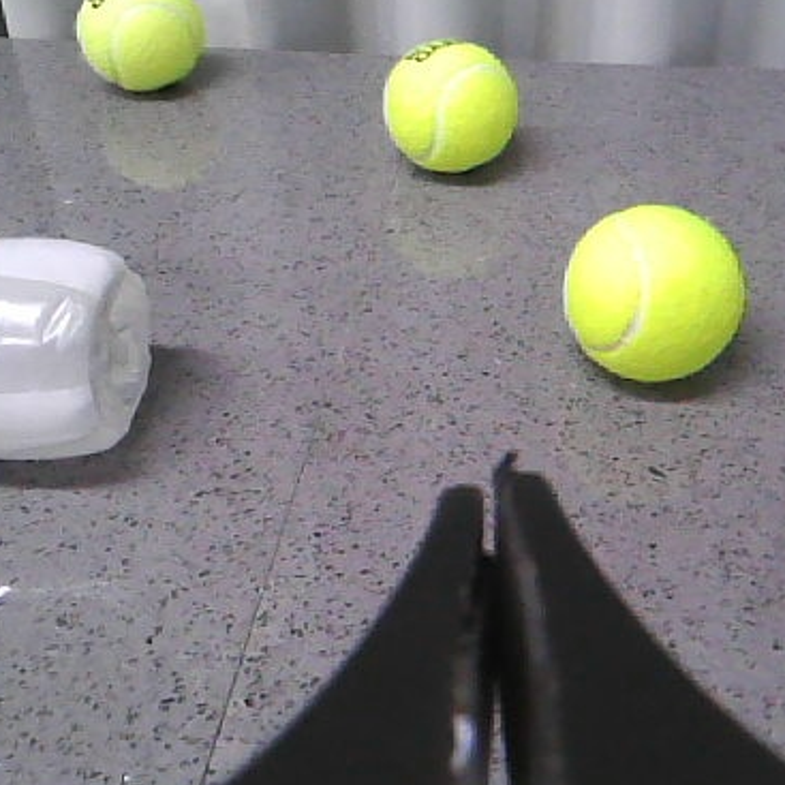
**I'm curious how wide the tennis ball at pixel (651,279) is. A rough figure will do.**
7 centimetres

